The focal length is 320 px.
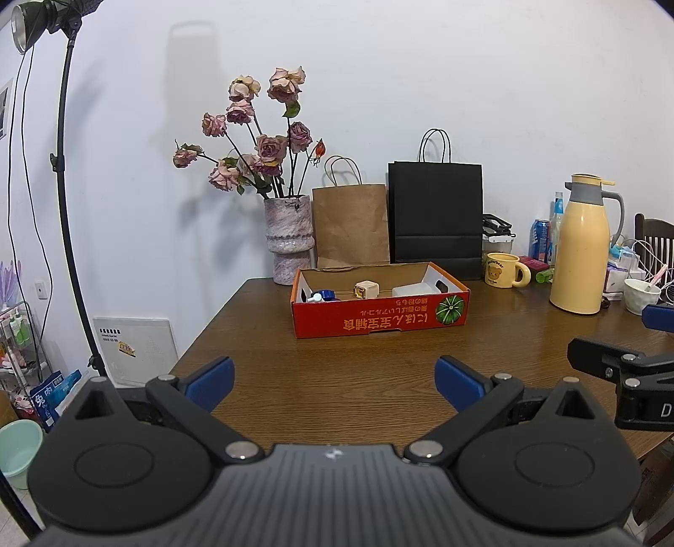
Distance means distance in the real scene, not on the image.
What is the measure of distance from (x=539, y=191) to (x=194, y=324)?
1.275 metres

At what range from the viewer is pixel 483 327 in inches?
21.63

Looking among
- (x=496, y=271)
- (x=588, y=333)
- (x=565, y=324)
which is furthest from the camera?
(x=496, y=271)

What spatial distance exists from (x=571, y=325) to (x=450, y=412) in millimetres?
392

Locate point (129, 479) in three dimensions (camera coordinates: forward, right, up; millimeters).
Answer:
(41, -39, -38)

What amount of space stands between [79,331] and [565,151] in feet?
6.838

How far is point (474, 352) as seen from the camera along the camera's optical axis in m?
0.471

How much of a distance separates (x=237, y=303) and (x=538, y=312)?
703 millimetres

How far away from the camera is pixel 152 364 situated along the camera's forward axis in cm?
107.3

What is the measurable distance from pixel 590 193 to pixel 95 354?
1314 millimetres

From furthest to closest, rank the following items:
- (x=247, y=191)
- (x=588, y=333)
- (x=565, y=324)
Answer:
(x=247, y=191) > (x=565, y=324) > (x=588, y=333)

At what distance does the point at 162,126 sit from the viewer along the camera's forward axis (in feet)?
2.699

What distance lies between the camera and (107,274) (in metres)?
0.978

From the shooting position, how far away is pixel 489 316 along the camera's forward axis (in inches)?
23.58

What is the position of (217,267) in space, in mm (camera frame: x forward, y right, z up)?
(964, -380, 44)

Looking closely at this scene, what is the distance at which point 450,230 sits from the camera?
799 millimetres

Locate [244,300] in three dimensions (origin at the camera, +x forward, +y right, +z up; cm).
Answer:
(75.9, -22.6, -4.8)

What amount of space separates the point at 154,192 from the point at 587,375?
3.959 feet

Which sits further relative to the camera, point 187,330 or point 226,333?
point 187,330

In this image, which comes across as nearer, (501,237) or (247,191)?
(501,237)

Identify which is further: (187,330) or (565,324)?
(187,330)

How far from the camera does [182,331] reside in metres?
1.036

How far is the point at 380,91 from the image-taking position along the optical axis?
2.596 ft
